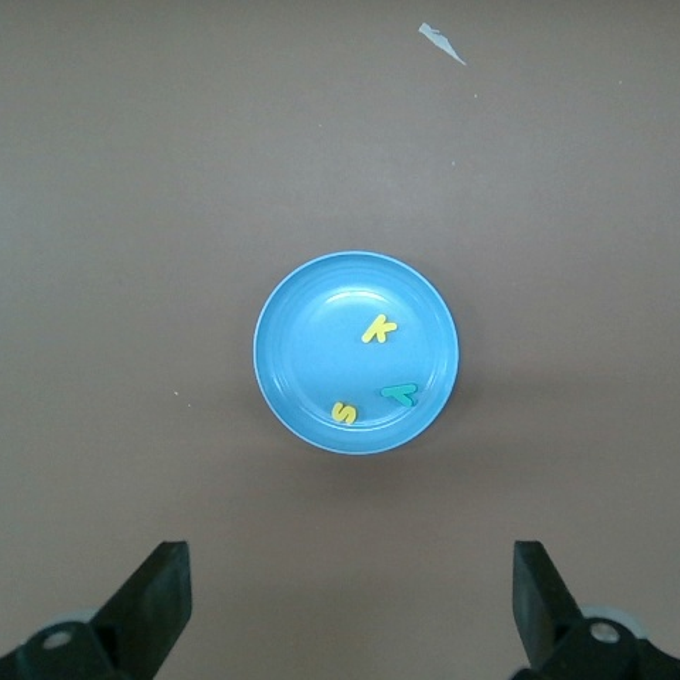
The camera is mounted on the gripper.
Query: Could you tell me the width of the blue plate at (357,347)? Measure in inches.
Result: ~7.7 inches
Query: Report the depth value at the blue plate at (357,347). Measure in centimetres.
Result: ~54.5 centimetres
